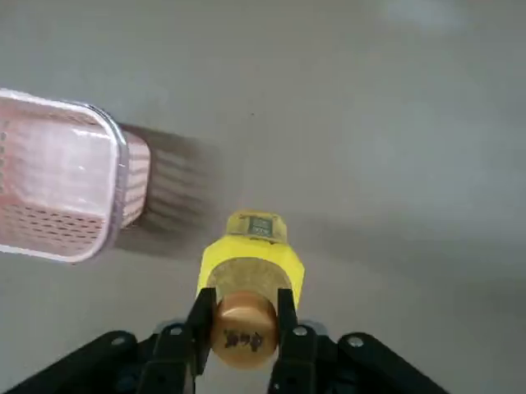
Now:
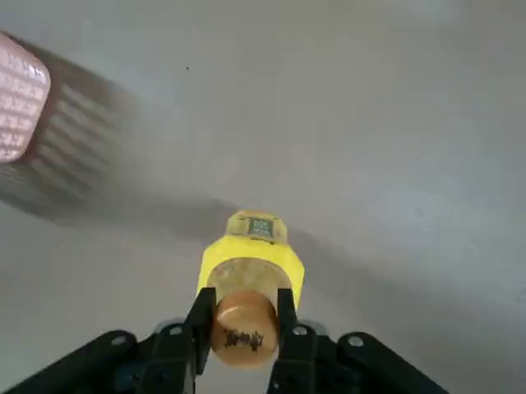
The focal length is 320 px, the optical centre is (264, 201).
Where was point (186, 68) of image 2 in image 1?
[253, 115]
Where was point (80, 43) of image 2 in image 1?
[164, 114]
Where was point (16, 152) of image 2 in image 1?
[139, 212]
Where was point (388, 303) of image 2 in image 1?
[447, 265]
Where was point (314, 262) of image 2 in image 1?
[383, 246]
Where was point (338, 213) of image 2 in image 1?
[395, 204]
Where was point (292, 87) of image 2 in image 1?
[340, 112]
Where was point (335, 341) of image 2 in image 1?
[411, 303]
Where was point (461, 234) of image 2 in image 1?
[497, 199]
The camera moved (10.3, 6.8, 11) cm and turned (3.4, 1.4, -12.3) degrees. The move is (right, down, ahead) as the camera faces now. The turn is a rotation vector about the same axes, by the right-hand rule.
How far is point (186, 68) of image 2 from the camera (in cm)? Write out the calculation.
Same point in image 1: (253, 115)
Lens distortion: small
Without the rotation = (253, 115) rotated by (-3.4, -1.4, 12.3) degrees = (262, 134)
Parallax in x = 262 - 186 = 76 px
Pixels from centre = 262 - 264 = -2 px
Depth = (focal length * move right - pixels from centre * move ahead) / parallax = (320 * 10.3 - (-2) * 11) / 76 = (3296 - (-22)) / 76 = 3318 / 76 = 43.7 cm
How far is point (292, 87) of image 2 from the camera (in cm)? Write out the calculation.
Same point in image 1: (340, 112)
Lens distortion: small
Without the rotation = (340, 112) rotated by (-3.4, -1.4, 12.3) degrees = (346, 149)
Parallax in y = 149 - 87 = 62 px
Pixels from centre = 149 - 201 = -52 px
Depth = (focal length * move down - pixels from centre * move ahead) / parallax = (320 * 6.8 - (-52) * 11) / 62 = (2176 - (-572)) / 62 = 2748 / 62 = 44.3 cm
